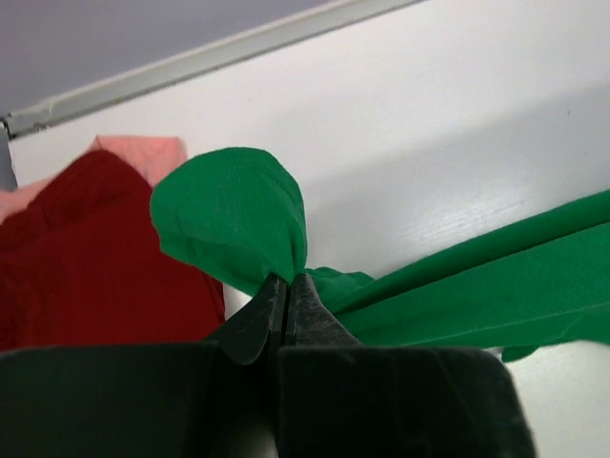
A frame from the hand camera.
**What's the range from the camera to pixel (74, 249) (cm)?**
35.7

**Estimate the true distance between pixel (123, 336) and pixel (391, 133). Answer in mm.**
358

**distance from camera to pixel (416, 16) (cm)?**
45.5

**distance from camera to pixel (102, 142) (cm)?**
41.9

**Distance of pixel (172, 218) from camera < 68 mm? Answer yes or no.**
no

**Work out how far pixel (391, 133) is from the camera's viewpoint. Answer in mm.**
437

